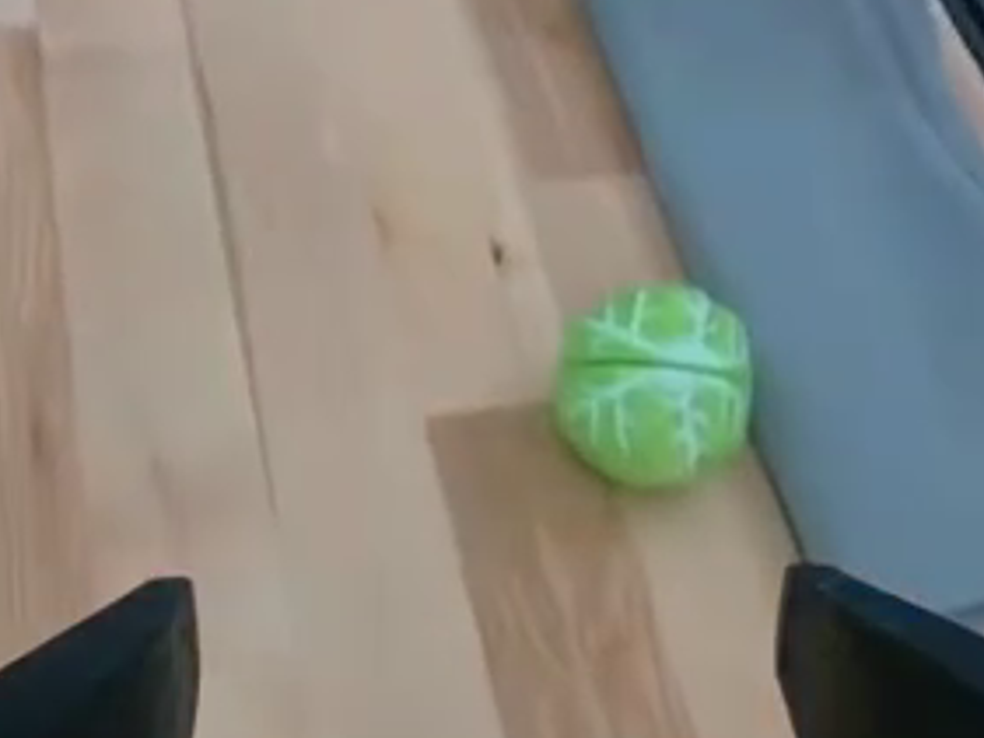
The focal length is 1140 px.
What distance is the green toy at [660, 379] from the camera at (centimetres)?
Answer: 27.2 centimeters
the green toy at [660, 379], width
I need it in centimetres.
Answer: 4.7 centimeters
